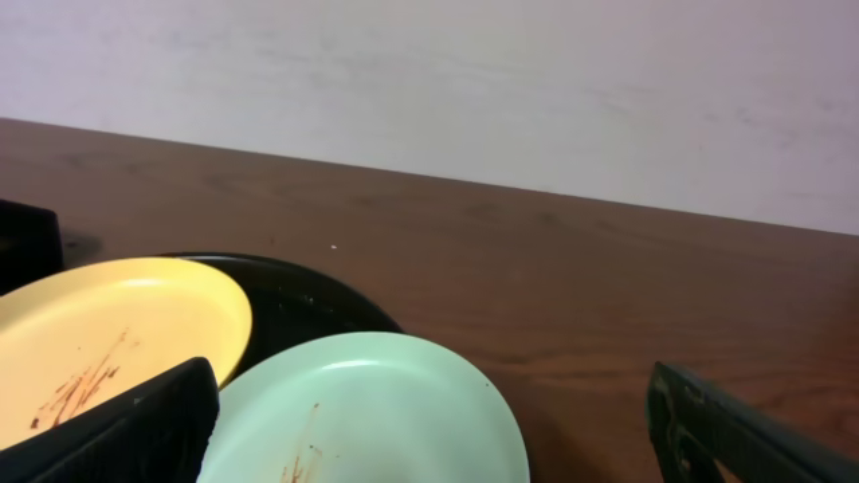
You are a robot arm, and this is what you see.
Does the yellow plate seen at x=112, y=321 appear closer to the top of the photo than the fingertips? yes
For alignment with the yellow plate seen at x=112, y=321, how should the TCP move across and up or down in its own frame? left 22.9 centimeters, down 11.3 centimeters
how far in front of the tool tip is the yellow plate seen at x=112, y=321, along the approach 18.7 centimeters
